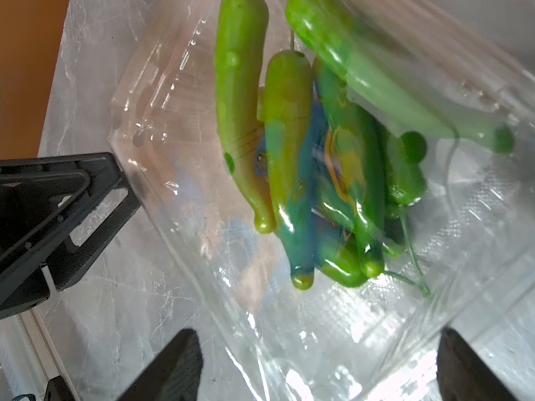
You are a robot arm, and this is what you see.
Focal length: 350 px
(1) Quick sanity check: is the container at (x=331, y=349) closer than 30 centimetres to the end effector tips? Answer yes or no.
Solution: yes
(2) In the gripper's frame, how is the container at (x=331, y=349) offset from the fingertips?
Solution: 0.7 centimetres to the right, 8.7 centimetres down and 6.2 centimetres forward
